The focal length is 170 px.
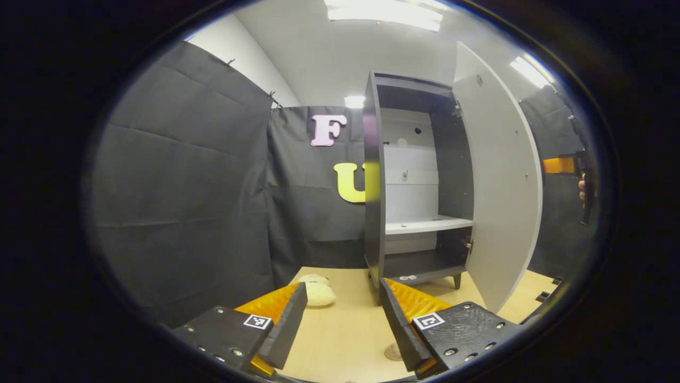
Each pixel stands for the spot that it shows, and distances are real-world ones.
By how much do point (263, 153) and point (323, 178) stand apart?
511 millimetres

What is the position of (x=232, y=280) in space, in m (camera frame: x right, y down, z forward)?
(-0.580, 0.538, 0.673)

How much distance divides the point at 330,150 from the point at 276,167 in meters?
0.44

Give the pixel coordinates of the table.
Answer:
(346,330)

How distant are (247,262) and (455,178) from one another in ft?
3.94

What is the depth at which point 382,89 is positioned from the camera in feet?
1.85

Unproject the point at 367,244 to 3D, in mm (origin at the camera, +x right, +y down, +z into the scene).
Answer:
(127, 264, 724)

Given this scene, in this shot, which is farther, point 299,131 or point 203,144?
point 299,131

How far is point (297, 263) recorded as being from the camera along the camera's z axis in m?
1.07

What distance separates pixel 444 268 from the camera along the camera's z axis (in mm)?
504

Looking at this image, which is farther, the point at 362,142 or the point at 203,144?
the point at 362,142

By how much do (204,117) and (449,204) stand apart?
1316mm

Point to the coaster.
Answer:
(393, 351)

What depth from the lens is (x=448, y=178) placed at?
0.67m

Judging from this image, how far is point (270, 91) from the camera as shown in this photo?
4.167ft

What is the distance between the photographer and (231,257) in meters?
0.72

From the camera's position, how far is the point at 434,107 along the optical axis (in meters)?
0.66

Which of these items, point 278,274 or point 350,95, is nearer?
point 278,274

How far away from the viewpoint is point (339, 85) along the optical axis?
8.418 feet
